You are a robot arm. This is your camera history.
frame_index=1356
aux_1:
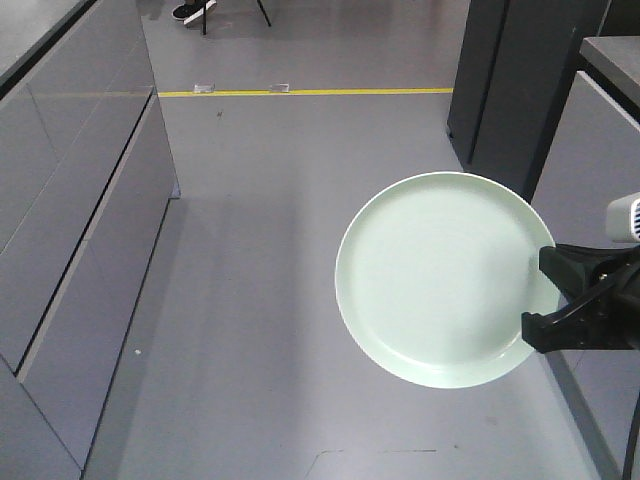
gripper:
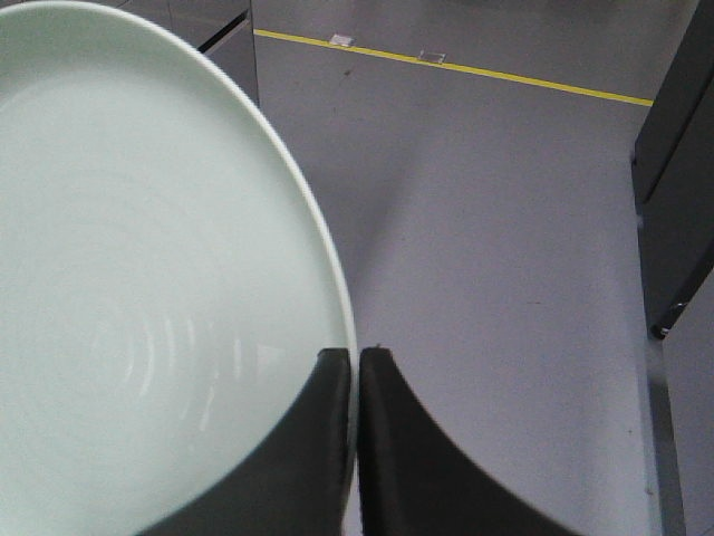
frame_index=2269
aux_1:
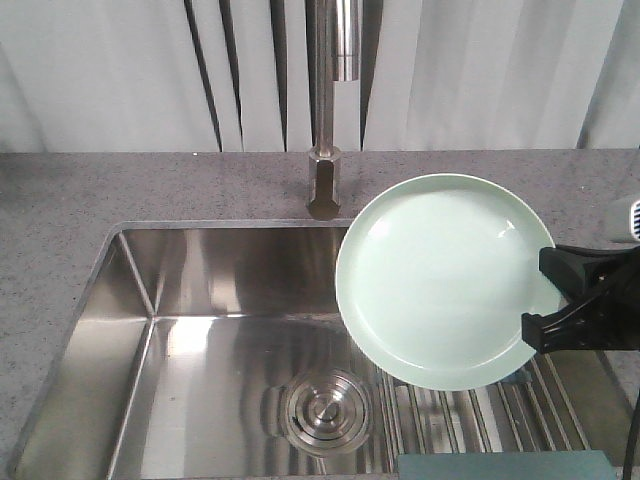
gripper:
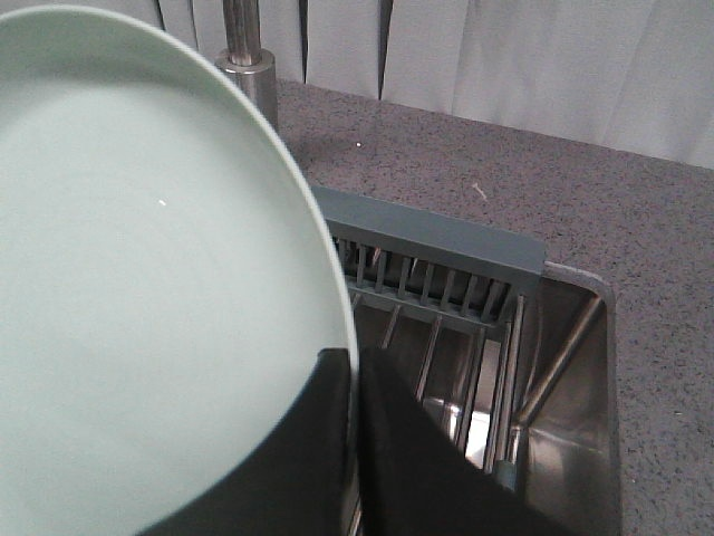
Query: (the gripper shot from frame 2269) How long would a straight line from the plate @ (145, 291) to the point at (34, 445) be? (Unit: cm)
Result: 5.2
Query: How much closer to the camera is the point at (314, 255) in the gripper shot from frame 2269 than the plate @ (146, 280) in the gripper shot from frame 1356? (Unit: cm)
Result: 3.1
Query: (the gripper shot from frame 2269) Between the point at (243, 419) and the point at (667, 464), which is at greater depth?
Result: point at (667, 464)
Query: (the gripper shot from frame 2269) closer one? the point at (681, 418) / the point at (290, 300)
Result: point at (290, 300)
